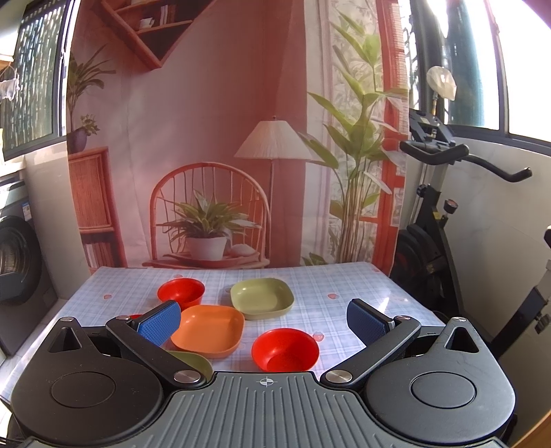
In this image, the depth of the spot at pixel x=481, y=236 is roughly 31.6 inches.
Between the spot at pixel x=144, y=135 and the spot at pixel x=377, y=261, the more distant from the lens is the spot at pixel x=377, y=261.
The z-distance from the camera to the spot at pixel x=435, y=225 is 31.8 inches.
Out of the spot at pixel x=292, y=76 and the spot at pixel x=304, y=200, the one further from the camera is the spot at pixel x=304, y=200.
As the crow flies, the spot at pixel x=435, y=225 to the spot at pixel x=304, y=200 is 20.1 inches.
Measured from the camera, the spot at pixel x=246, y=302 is 24.6 inches away.
